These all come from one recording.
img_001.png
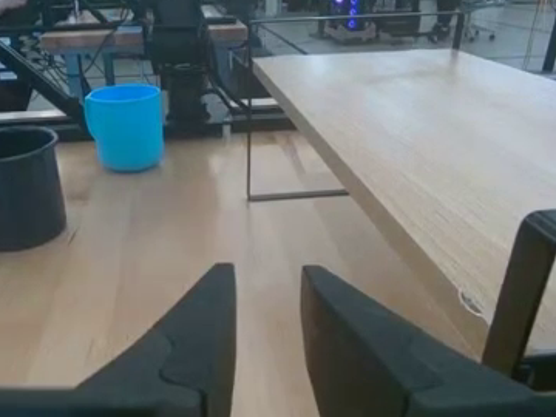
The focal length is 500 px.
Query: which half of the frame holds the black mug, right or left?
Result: Left
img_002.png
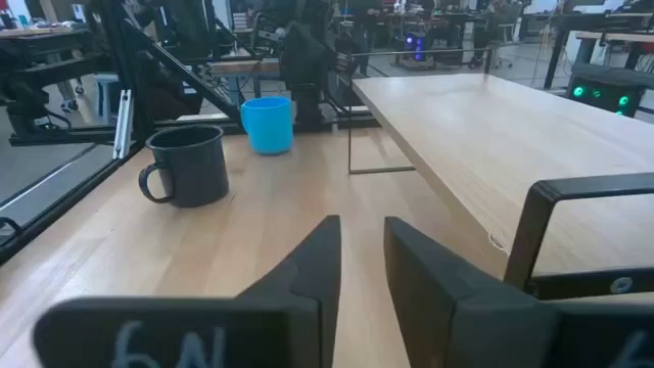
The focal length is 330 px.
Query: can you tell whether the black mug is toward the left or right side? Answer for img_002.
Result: Left
